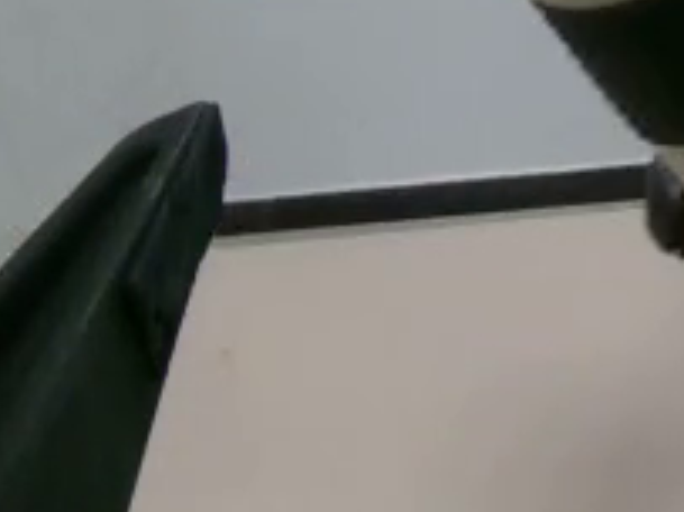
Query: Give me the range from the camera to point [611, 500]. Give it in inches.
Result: roughly 23.4 in
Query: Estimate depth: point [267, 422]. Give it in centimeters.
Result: roughly 75.2 cm
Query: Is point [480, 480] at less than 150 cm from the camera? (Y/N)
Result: Y
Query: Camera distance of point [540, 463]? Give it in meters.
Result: roughly 0.638 m
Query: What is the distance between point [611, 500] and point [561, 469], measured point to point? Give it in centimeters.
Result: roughly 4.3 cm
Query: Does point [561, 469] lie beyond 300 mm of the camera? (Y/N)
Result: Y
